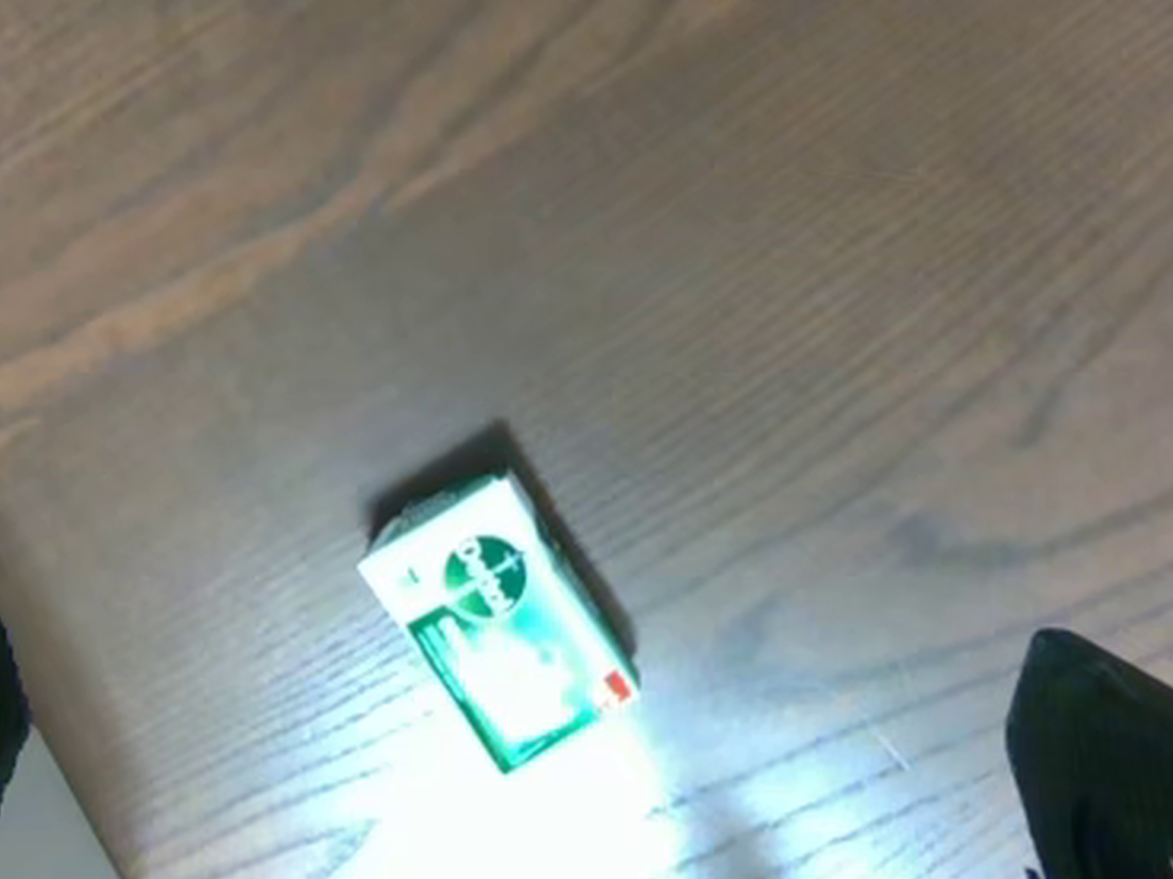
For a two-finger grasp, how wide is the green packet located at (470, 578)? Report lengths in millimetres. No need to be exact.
It's about 55 mm across.
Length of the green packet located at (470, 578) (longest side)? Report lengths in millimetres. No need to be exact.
Approximately 89 mm.
